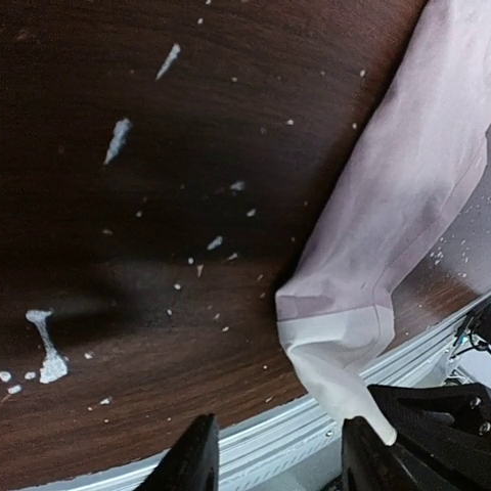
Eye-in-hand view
> How far must you still advance to be level with the pink cloth near (416, 164)?
8.5 cm
> Per the end effector's camera, does it need to go up or down to point at the pink cloth near (416, 164)?
Up
> Relative to where the hand is now, is the pink cloth near (416, 164) left or right?
Right
